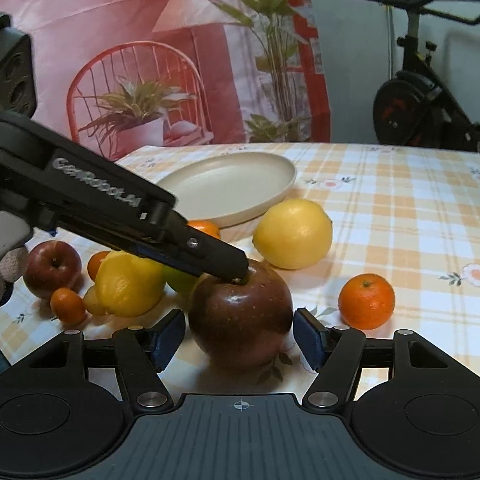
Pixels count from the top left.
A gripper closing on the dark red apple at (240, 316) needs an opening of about 0.051 m.
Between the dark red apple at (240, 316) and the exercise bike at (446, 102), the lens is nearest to the dark red apple.
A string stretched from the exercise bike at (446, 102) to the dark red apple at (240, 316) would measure 1.292 m.
